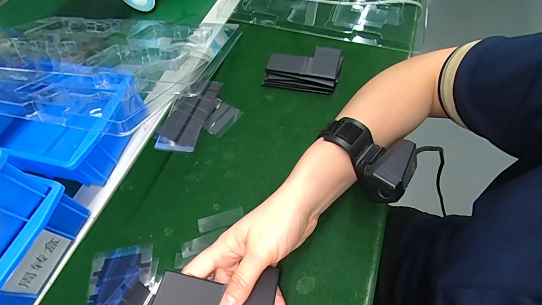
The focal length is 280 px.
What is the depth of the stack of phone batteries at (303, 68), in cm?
39.8
